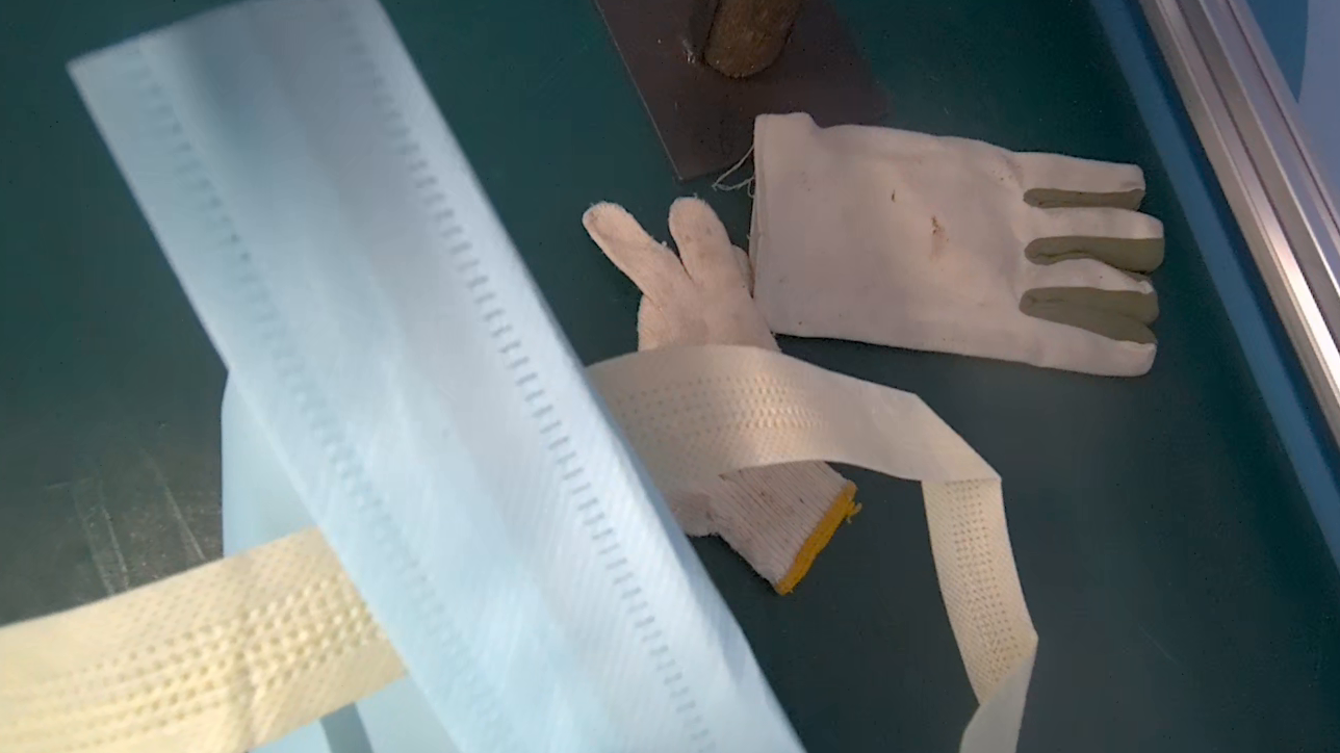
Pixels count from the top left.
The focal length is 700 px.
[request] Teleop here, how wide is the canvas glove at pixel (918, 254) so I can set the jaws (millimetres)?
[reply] 132 millimetres
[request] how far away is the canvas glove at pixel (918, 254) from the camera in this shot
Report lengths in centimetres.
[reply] 39.8 centimetres
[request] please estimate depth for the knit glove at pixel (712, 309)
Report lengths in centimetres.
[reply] 36.5 centimetres
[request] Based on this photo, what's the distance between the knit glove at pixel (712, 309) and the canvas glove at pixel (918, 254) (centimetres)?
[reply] 12.8 centimetres
